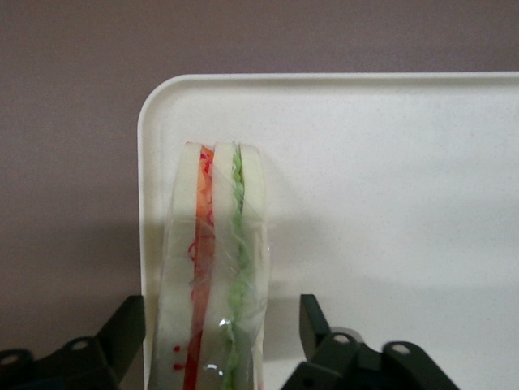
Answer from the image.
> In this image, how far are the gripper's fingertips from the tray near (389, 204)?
0.112 meters.
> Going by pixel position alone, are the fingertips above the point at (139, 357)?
Yes.
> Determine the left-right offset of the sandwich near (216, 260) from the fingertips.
0.011 meters left.
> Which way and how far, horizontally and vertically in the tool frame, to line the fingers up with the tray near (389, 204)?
0.094 meters right, then 0.042 meters up.
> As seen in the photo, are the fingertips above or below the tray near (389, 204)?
Below.
